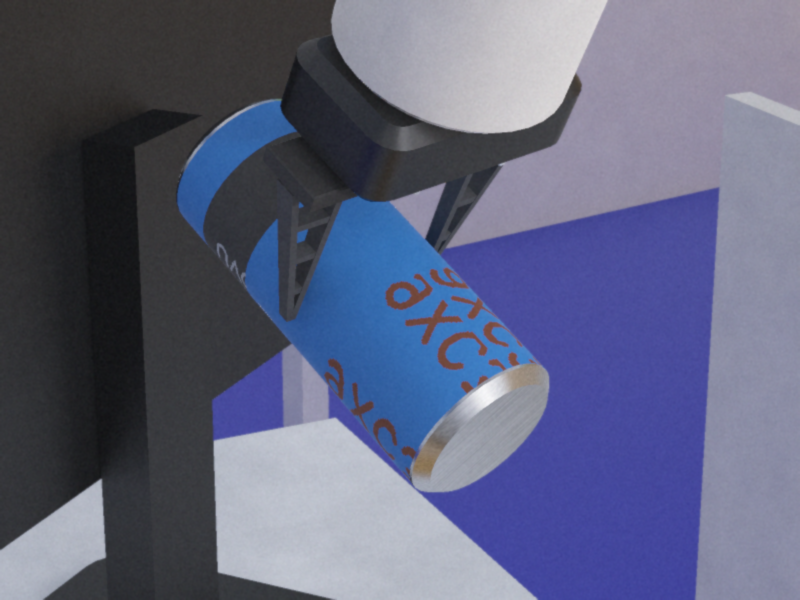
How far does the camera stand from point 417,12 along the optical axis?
1.741ft

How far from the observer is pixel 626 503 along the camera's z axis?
296.1 cm

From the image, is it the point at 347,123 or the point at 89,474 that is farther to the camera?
the point at 89,474

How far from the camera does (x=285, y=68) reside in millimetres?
995

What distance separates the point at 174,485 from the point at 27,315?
120mm

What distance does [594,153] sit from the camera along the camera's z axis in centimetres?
418.7

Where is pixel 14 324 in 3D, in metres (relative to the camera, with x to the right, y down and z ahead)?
(-0.155, 0.010, 0.816)

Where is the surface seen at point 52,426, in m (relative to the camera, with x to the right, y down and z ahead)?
(-0.146, 0.053, 0.853)

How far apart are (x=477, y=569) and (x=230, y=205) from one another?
19.09 inches

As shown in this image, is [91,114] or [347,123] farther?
[91,114]

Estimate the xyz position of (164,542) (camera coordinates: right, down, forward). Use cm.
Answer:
(-10.4, 10.7, 90.1)

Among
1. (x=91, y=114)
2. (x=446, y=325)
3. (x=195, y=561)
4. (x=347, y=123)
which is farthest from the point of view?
(x=195, y=561)

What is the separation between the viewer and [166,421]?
2.907ft

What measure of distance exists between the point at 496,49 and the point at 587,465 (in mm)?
2584

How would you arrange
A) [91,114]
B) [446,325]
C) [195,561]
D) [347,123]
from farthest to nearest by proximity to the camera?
[195,561], [91,114], [446,325], [347,123]

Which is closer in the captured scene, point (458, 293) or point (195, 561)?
point (458, 293)

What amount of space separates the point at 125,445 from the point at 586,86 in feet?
10.882

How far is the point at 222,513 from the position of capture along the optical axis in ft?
3.750

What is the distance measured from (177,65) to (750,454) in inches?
24.12

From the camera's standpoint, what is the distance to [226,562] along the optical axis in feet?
3.569

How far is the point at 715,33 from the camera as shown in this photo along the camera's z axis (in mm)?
4285

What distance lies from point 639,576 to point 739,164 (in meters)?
1.498

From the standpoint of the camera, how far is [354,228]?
62.3 centimetres
